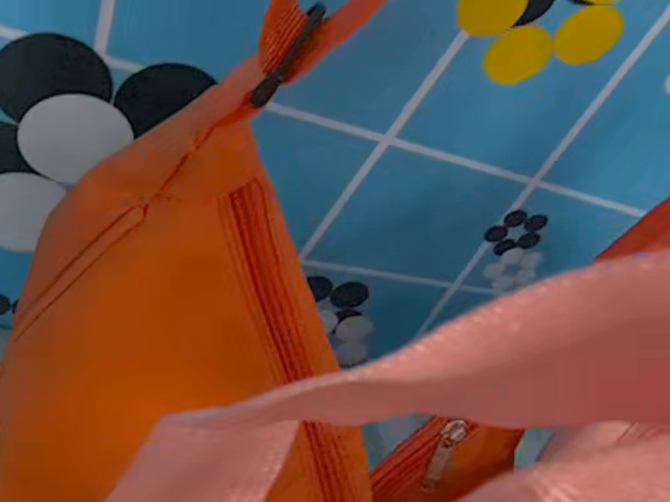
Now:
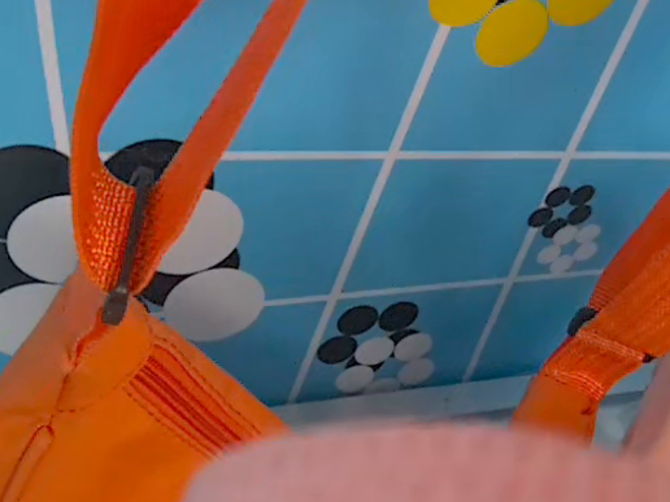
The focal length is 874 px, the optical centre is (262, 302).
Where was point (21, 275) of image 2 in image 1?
[21, 163]
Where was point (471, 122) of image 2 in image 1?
[461, 129]
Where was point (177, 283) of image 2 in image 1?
hidden
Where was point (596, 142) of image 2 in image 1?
[560, 177]
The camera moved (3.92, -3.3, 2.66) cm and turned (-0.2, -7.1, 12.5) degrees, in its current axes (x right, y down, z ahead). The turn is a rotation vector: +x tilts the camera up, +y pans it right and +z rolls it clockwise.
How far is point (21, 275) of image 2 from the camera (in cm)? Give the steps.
Match in image 1: (21, 163)
Lens distortion: small, but non-square pixels can throw off triangulation
Estimated depth ≈ 42.3 cm
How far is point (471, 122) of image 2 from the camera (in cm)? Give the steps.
Match in image 1: (461, 129)
Lens distortion: small, but non-square pixels can throw off triangulation
Estimated depth ≈ 41.8 cm
